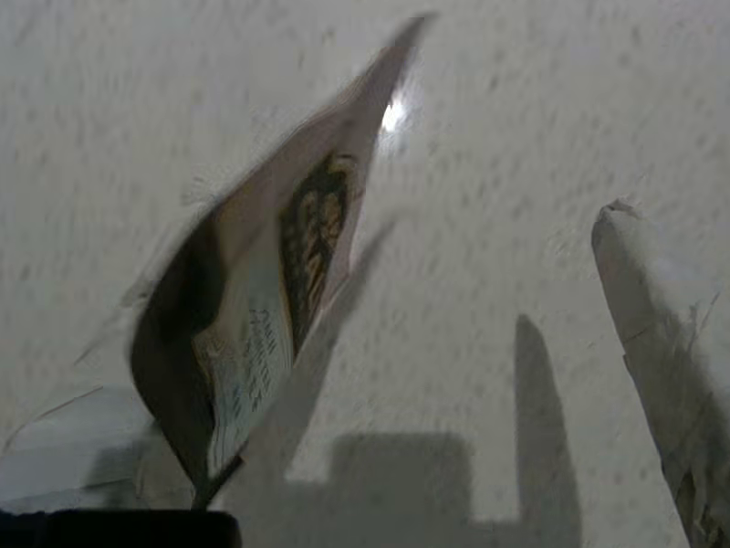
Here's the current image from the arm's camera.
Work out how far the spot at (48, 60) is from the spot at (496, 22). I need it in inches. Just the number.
6.2
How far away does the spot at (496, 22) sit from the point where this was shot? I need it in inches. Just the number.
8.0
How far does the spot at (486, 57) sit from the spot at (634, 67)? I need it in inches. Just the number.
2.0
